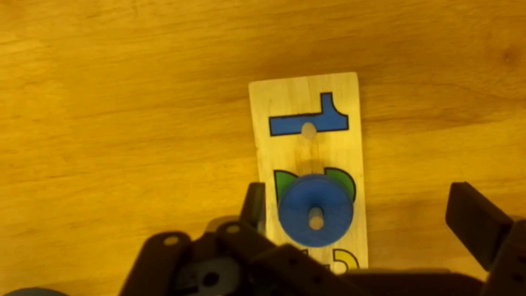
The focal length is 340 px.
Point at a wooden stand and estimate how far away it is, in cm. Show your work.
Position in the image: (278, 99)
Edge pixels: (260, 180), (363, 170)
Size in the image = sqrt((363 - 260)^2 + (180 - 170)^2) = 103 px
Physical size ≈ 5.5 cm
Depth = focal length * physical size / size in the image = 340 * 5.5 / 103 = 18.2 cm
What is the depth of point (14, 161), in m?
0.188
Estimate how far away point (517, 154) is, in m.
0.184
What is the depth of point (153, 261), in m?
0.095
